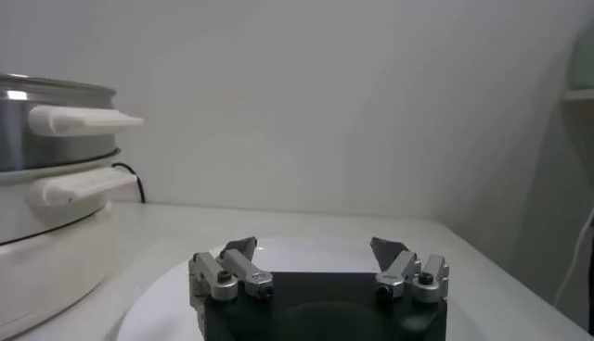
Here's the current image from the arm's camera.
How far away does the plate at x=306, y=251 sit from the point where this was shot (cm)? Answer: 42.5 centimetres
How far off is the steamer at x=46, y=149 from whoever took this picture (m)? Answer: 0.247 metres
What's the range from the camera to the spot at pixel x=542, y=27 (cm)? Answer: 56.3 centimetres
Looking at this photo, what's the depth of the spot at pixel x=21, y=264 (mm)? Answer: 247 millimetres
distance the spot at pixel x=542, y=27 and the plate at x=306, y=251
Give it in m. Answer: 0.601 metres
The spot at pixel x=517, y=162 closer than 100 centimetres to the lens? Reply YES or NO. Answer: YES
